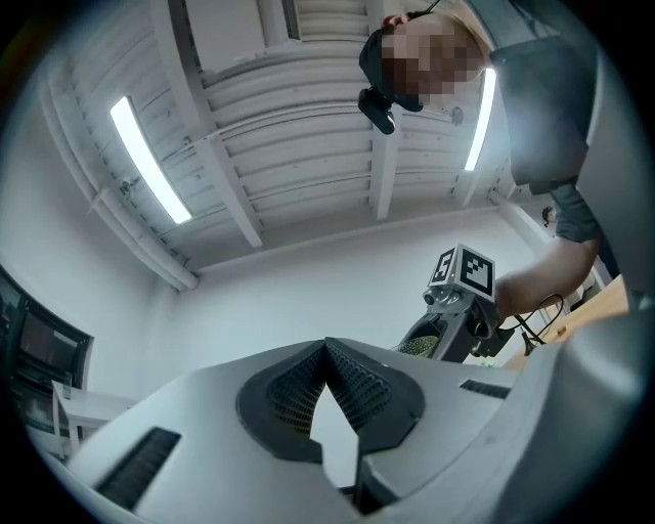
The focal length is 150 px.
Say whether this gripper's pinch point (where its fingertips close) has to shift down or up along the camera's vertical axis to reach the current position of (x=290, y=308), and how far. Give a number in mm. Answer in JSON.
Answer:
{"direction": "down", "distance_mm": 406}

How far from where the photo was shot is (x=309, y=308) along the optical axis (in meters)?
1.350

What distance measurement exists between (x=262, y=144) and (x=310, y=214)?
85.5cm

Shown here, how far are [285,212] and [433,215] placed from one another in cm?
177.4

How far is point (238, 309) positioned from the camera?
1.423 metres

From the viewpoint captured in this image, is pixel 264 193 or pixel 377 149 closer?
pixel 377 149

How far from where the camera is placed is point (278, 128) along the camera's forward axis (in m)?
1.000

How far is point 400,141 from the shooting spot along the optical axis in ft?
3.986

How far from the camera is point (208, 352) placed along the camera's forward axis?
1148 mm

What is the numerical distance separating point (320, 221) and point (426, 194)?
1.463 meters

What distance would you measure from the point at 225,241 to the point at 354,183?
5.402ft

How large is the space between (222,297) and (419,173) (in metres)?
2.687

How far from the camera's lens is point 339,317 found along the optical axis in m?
1.261

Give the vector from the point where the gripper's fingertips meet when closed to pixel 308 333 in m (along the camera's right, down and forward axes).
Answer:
(-0.164, 0.567, 1.104)

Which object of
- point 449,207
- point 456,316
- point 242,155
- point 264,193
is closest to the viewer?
point 456,316

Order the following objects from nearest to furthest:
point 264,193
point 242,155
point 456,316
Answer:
point 456,316
point 242,155
point 264,193

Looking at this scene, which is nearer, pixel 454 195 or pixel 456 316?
pixel 456 316

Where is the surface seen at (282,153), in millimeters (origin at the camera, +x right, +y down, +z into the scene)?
(-384, -927, 1159)

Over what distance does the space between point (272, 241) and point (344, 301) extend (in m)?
1.041

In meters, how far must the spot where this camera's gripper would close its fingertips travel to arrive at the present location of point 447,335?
0.152

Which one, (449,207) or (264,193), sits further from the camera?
(449,207)

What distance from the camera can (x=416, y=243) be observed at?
158.9 centimetres

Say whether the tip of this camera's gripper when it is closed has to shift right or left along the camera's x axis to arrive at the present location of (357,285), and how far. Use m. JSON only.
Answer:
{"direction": "right", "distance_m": 0.279}

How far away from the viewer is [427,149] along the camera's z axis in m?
1.298

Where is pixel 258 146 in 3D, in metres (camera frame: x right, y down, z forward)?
(-0.580, -0.951, 1.068)

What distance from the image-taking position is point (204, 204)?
1298mm

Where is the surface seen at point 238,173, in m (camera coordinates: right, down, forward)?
(-0.804, -0.785, 1.189)
